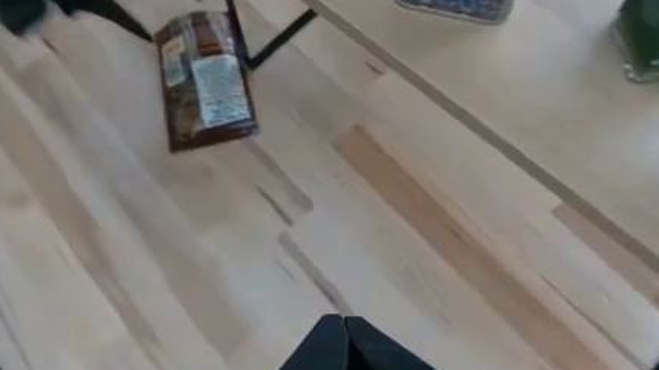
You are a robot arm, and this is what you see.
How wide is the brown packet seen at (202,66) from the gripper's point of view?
0.075 m
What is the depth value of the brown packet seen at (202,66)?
0.442 m
